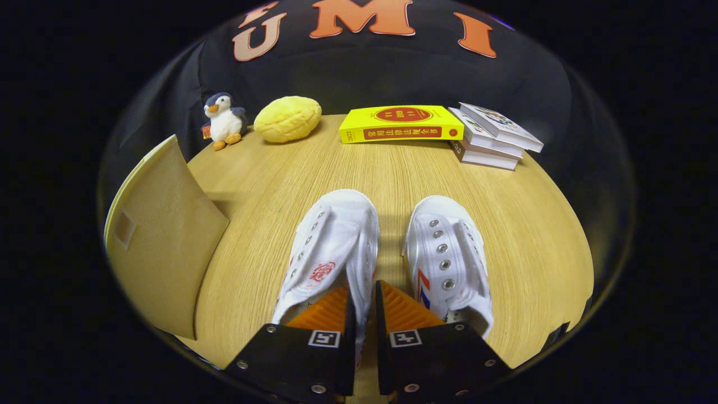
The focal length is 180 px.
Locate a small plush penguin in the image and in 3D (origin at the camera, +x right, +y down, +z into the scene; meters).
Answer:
(223,120), at (-0.437, -0.314, 0.376)

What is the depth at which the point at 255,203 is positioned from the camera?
10.58 inches

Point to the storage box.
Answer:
(162,241)

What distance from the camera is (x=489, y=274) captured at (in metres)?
0.177

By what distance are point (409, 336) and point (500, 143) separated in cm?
44.2

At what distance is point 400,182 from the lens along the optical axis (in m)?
0.296

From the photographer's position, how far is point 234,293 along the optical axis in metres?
0.161

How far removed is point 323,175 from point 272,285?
22.0 cm

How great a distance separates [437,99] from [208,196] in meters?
0.749

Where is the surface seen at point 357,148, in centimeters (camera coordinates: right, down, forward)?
(-1.5, -14.7, 37.0)

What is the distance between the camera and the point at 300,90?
1.737 feet

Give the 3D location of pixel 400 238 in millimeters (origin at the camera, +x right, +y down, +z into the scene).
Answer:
(44, 42, 223)

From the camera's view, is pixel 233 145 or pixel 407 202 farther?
pixel 233 145

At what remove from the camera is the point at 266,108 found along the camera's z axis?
1.086 feet

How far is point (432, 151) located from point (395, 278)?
1.027 feet

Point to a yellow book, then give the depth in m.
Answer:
(401, 123), 0.341 m

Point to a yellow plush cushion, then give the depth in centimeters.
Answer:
(287, 119), 33.9 centimeters

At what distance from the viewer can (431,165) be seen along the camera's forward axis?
1.083ft

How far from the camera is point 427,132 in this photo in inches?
13.60

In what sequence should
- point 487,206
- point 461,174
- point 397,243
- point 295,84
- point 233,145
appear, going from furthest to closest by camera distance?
point 295,84
point 233,145
point 461,174
point 487,206
point 397,243

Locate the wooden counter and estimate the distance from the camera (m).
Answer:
(364,168), 0.323 m

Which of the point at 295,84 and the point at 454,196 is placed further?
the point at 295,84
